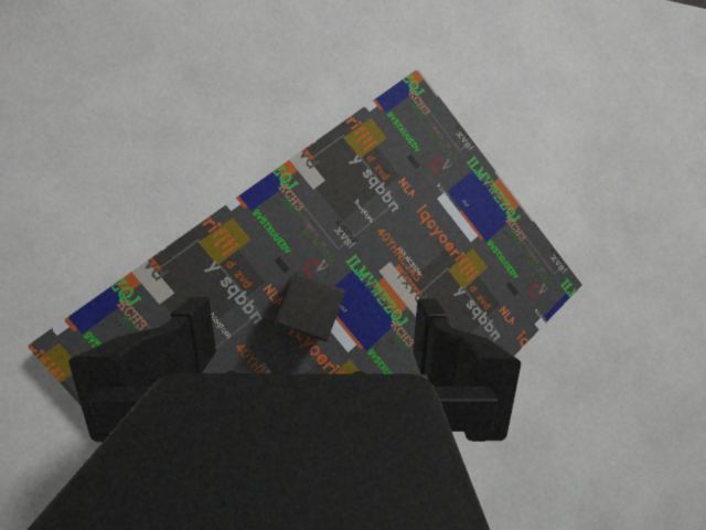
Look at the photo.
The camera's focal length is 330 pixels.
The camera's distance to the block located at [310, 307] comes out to 142 mm.
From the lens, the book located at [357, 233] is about 174 mm away.
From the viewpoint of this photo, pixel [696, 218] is 234 mm away.
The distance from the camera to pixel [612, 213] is 220 mm.
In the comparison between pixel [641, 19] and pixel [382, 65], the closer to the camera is pixel [382, 65].
